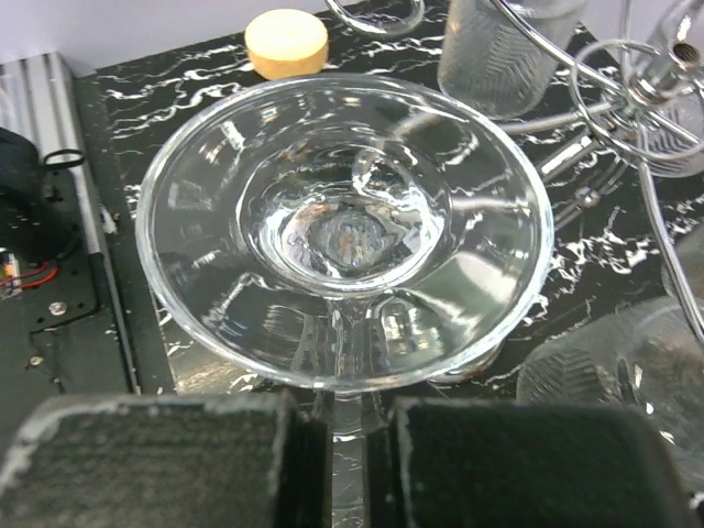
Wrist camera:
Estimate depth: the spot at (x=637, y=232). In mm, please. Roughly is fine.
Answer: Around 511 mm.
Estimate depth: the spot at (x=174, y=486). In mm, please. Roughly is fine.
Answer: Around 30 mm.
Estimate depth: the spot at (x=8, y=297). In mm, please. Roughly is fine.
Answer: Around 449 mm.
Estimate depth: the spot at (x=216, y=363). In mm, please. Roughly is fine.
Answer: Around 435 mm.
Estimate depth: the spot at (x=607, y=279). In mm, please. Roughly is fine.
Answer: Around 485 mm.
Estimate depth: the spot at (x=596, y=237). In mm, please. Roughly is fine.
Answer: Around 507 mm.
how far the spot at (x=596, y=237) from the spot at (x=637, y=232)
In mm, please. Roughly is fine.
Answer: ~53 mm
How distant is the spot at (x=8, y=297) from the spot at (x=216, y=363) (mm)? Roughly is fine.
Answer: ~235 mm
